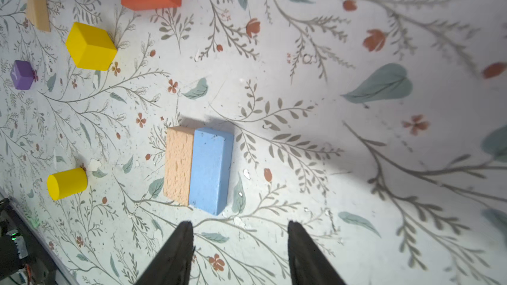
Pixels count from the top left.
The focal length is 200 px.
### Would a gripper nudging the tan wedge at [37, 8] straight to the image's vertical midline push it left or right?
right

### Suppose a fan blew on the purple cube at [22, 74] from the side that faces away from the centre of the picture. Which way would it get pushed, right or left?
right

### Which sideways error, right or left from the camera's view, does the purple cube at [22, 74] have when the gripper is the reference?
left

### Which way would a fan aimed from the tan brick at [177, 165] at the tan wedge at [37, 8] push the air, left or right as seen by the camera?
left

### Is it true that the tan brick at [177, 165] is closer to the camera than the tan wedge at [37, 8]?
yes

